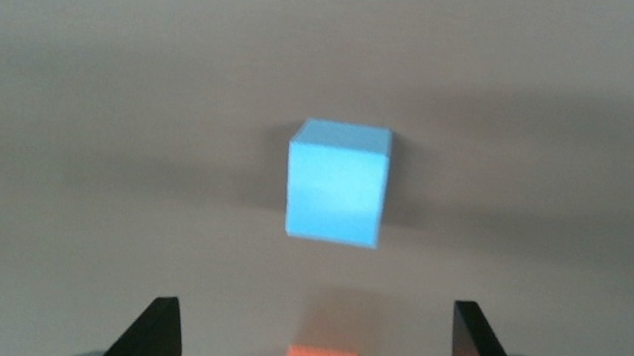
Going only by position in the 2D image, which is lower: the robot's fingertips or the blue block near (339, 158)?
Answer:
The robot's fingertips are lower in the 2D image.
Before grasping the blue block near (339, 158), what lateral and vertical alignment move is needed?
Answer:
0.5 centimetres to the right and 3.6 centimetres up.
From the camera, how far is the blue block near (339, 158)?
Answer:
Estimated at 28.2 centimetres.
